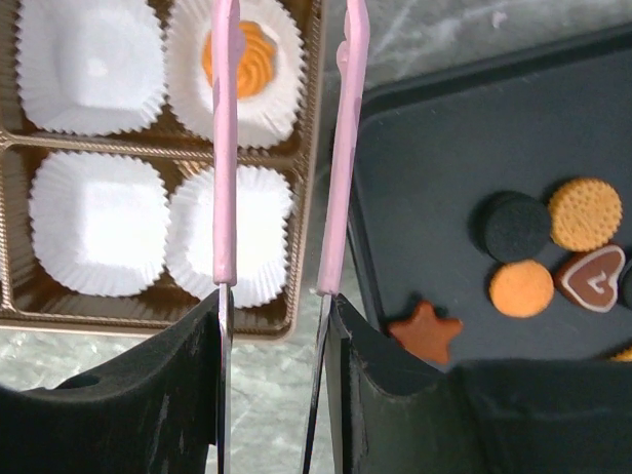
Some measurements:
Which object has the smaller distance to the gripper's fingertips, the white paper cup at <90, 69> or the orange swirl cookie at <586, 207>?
the white paper cup
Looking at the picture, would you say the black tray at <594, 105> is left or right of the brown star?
right
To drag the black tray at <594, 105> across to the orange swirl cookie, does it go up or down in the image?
down
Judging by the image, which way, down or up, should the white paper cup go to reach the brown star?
down
